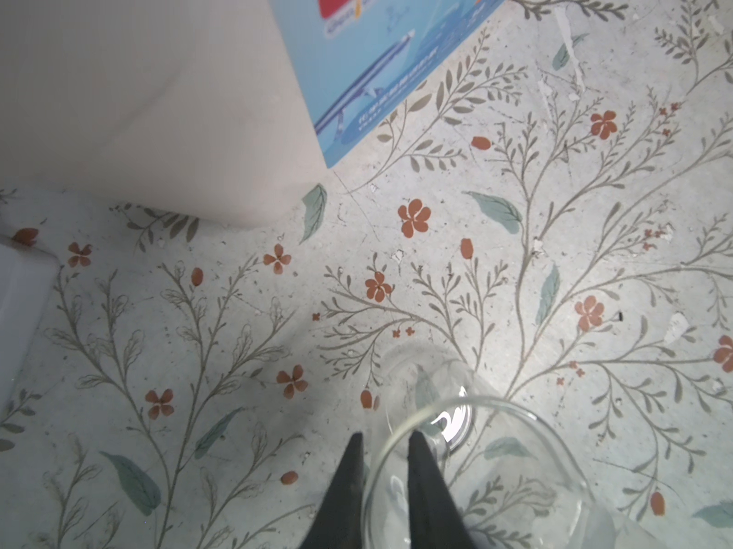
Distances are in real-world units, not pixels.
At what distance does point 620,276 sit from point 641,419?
6.6 centimetres

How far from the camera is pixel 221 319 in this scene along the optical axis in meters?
0.15

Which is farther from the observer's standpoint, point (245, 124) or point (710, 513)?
point (710, 513)

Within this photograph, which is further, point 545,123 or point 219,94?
point 545,123

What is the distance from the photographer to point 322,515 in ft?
0.21

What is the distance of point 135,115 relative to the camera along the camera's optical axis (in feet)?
0.16

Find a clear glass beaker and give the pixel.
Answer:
[473, 475]

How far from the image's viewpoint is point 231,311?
0.15 m

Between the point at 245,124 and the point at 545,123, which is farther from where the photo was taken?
the point at 545,123

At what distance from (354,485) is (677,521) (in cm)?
18.0

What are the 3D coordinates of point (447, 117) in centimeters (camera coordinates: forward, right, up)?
(15.0, 4.0, 7.2)

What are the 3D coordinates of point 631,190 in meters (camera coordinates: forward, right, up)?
(0.145, 0.133, 0.040)

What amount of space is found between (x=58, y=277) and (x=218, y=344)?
0.264 feet

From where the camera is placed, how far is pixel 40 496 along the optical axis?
15.3 cm

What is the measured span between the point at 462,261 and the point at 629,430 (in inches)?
4.42

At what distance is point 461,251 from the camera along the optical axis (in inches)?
5.83

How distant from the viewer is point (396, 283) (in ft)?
0.49

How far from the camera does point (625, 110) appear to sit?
0.480 ft
